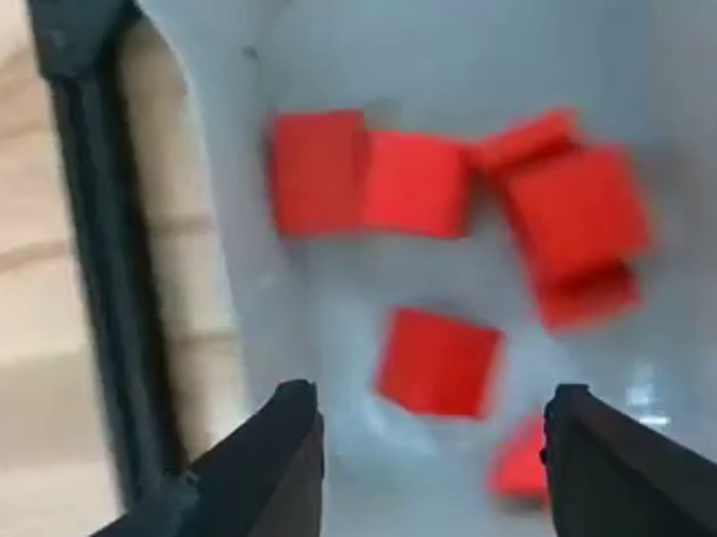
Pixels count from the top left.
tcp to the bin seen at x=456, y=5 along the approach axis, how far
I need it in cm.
16.1 cm

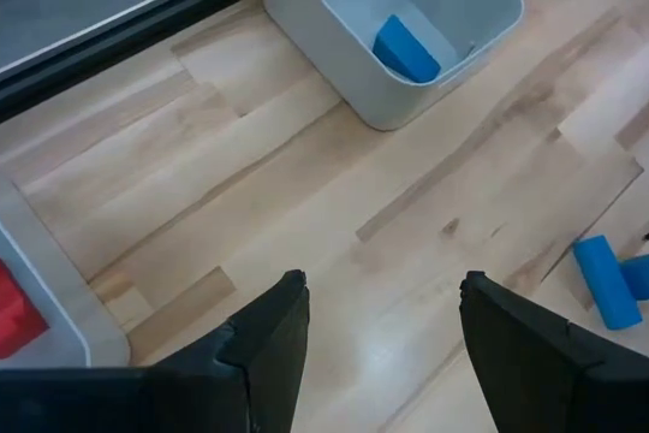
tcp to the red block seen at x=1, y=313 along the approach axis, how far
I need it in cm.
10.8 cm

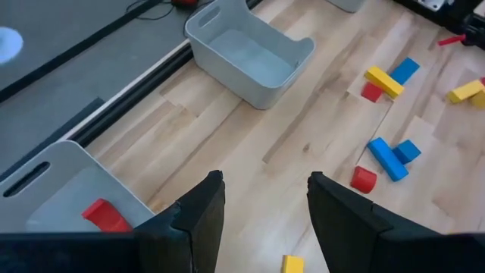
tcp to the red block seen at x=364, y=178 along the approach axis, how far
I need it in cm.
24.8 cm

